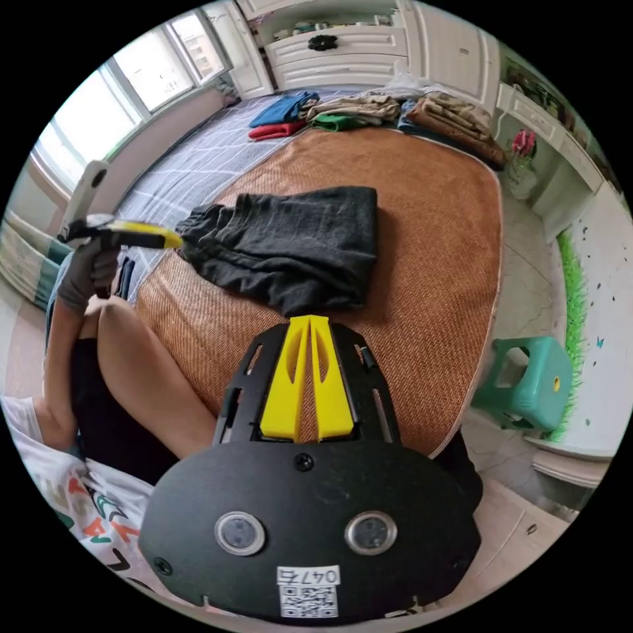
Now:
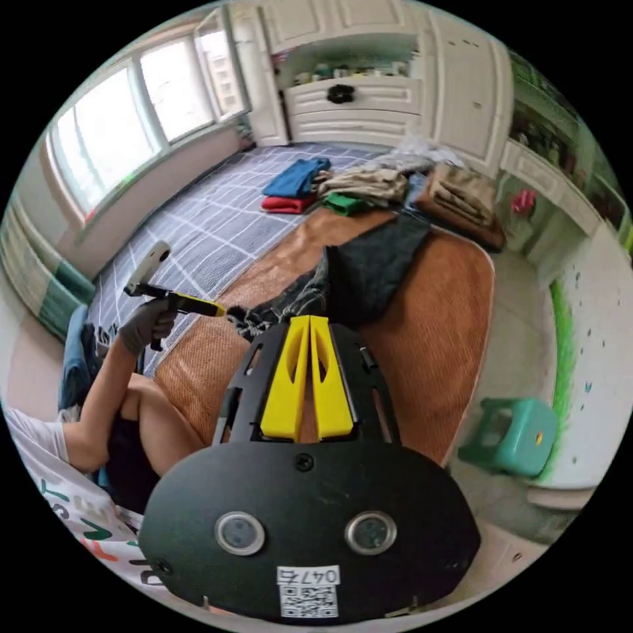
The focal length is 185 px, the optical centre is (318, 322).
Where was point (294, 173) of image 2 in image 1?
[280, 105]
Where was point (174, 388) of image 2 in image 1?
[155, 305]
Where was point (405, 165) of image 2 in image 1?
[396, 94]
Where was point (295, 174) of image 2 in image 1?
[281, 106]
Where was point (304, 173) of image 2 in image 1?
[291, 103]
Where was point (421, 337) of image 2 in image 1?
[427, 216]
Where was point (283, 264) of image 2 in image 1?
[272, 171]
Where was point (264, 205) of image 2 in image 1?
[251, 135]
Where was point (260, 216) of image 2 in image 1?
[248, 145]
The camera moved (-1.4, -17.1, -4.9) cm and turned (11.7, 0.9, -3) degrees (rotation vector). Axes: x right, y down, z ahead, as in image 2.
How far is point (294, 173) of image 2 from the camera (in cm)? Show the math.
Match in image 1: (280, 105)
Lens distortion: too large to triangulate
Estimated depth ≈ 69.9 cm
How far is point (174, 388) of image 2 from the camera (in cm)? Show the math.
Match in image 1: (155, 305)
Lens distortion: too large to triangulate
Estimated depth ≈ 39.4 cm
